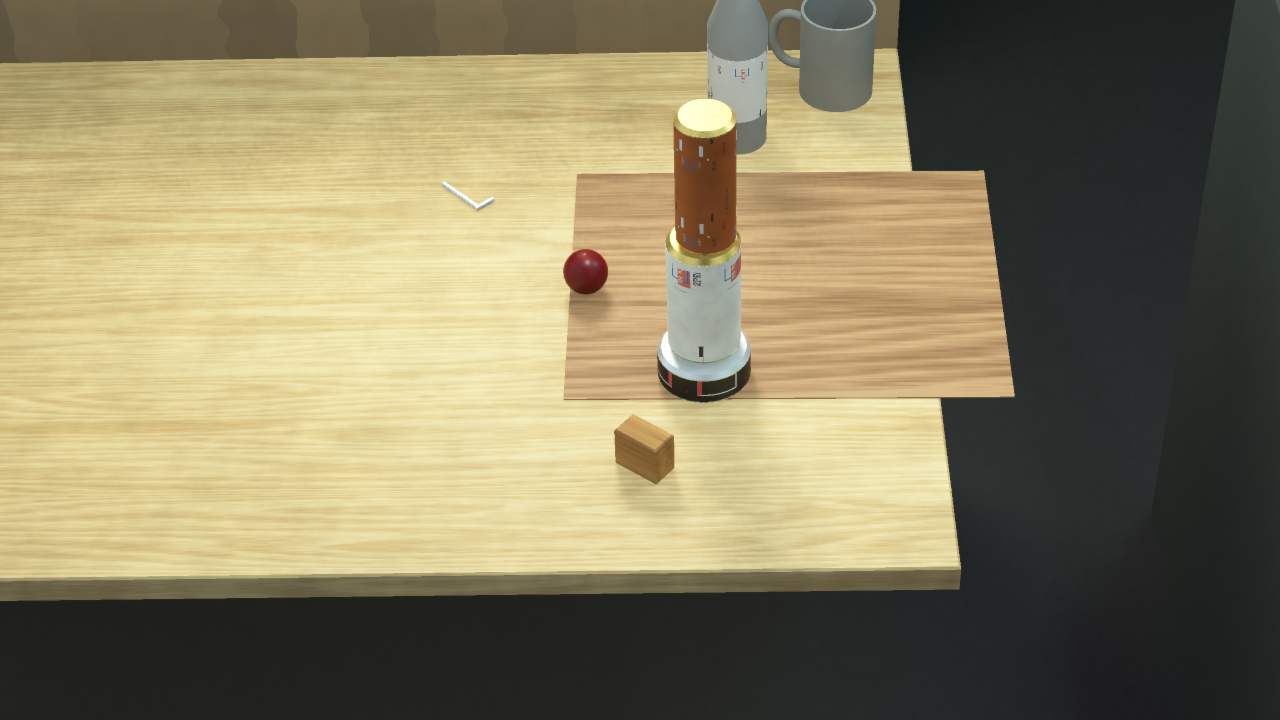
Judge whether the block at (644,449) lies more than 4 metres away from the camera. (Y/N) N.
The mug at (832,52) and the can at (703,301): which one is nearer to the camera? Pretty sure it's the can.
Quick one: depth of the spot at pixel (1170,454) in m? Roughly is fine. Roughly 3.0 metres from the viewpoint.
